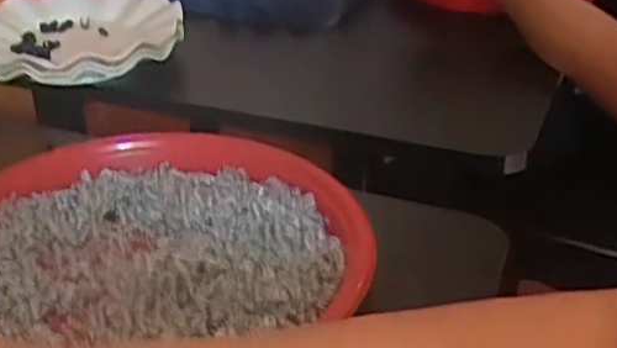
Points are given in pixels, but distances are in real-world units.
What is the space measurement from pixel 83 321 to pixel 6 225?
9.2cm

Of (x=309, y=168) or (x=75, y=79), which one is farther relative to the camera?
(x=75, y=79)

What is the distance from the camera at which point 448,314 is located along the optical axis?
302mm

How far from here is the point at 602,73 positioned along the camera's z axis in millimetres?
613

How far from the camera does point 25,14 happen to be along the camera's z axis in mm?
701

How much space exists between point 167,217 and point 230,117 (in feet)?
0.599

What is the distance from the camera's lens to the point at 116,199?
1.560ft

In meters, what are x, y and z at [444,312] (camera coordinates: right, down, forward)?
(0.052, 0.053, 0.303)

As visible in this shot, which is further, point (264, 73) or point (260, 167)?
point (264, 73)

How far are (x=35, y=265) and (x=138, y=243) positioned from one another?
5.8 centimetres

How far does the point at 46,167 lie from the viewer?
0.484 meters

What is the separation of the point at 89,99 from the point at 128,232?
10.05 inches

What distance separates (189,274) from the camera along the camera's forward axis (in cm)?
39.5

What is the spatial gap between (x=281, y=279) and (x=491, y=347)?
0.476ft

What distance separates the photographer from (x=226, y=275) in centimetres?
39.6

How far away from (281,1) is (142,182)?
0.967ft

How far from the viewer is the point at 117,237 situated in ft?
1.469

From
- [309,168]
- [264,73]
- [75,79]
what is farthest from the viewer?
[264,73]

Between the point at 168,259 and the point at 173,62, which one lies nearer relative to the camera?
the point at 168,259

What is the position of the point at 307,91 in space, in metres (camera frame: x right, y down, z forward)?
(-0.001, -0.089, 0.856)

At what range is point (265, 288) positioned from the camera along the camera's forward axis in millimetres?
396

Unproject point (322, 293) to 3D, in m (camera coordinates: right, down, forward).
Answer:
(0.007, 0.061, 0.403)

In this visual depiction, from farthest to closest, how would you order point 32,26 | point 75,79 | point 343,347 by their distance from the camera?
point 32,26
point 75,79
point 343,347
